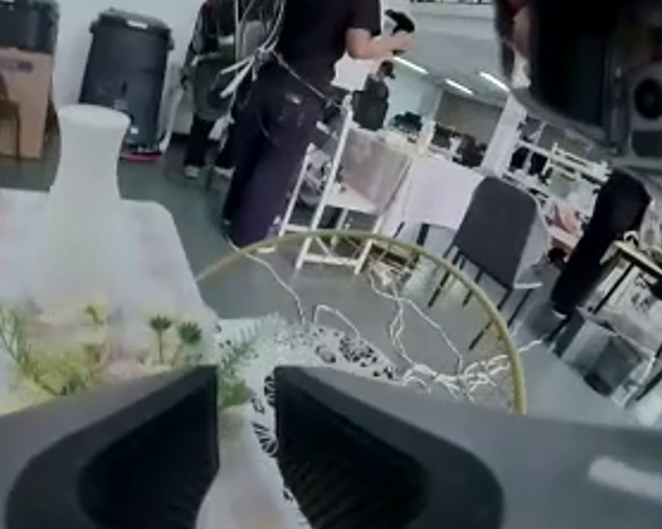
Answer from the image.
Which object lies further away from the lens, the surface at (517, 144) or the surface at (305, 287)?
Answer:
surface at (517, 144)
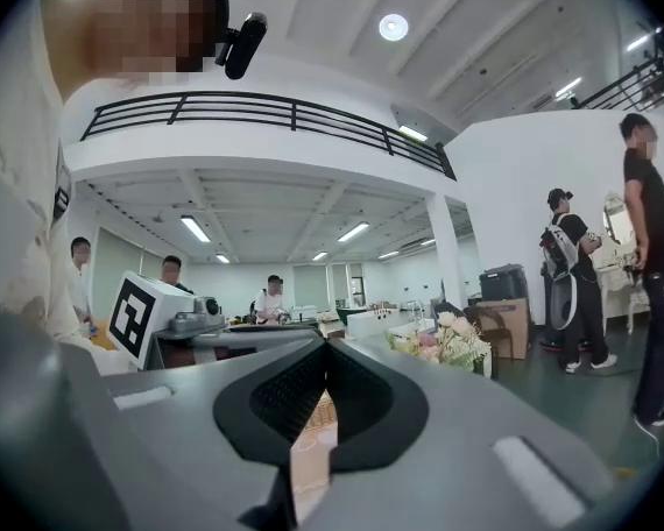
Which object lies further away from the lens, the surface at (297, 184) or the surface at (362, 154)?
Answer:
surface at (297, 184)
